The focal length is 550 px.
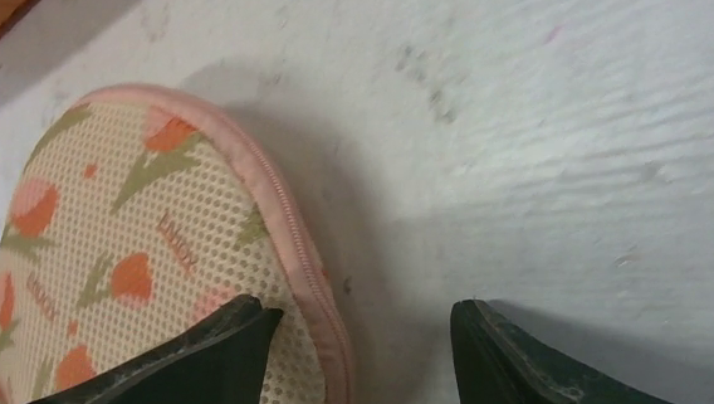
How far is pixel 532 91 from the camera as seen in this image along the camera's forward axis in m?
0.140

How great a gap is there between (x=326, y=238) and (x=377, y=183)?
0.029 m

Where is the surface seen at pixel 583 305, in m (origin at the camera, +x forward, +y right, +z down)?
(0.130, 0.055, 0.025)

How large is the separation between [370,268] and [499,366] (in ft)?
0.267

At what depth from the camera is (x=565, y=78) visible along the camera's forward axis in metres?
0.134

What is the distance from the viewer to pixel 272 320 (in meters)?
0.142

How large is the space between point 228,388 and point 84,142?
0.415 feet

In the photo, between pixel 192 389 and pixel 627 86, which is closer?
pixel 192 389

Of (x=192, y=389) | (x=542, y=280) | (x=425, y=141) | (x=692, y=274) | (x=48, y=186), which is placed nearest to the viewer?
(x=192, y=389)

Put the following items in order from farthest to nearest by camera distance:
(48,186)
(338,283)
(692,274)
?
(48,186)
(338,283)
(692,274)

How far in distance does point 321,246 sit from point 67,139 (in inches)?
4.01

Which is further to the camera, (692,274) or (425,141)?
(425,141)

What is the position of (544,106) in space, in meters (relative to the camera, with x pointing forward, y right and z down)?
(0.138, 0.047, -0.024)

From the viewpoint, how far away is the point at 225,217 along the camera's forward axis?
15.5 centimetres

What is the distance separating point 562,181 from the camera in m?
0.134

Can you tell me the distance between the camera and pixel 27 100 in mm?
358

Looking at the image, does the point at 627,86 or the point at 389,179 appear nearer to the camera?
the point at 627,86

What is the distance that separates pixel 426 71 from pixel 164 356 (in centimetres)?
10.7

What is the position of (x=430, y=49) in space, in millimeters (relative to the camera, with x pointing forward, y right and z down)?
(160, 21, -44)

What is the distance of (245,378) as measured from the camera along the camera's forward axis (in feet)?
0.403

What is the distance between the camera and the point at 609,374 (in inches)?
4.95

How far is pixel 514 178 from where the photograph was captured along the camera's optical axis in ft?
0.468

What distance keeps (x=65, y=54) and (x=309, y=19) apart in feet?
0.646
